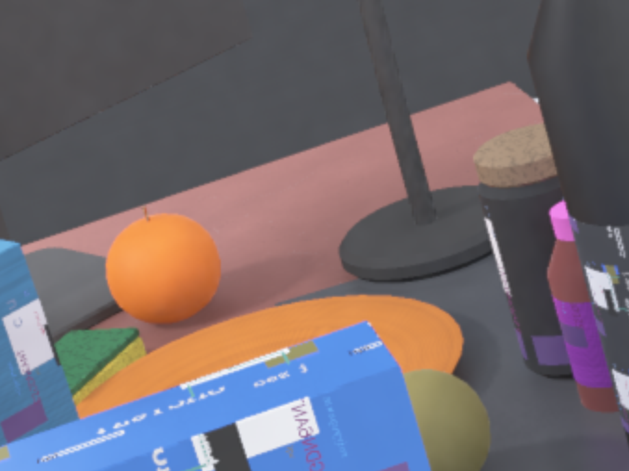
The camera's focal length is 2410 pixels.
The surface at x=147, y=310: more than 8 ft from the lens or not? No
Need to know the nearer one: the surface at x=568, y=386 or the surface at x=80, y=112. The surface at x=568, y=386
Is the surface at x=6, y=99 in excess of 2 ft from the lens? Yes
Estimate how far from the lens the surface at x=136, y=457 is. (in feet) 3.1 ft
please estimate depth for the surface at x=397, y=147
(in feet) 5.2 ft
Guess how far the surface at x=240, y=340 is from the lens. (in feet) 4.9 ft
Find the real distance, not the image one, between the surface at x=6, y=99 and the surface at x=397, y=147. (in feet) 0.9 ft
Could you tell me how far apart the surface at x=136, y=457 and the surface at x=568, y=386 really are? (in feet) 1.4 ft
